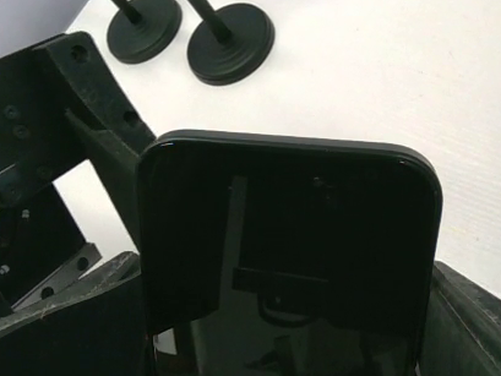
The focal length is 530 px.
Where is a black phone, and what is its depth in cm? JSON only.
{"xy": [289, 223], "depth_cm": 11.9}
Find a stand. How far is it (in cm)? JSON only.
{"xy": [232, 39], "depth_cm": 62.7}
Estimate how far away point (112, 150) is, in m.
0.205
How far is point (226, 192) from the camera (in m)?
0.119
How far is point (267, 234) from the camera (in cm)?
12.1
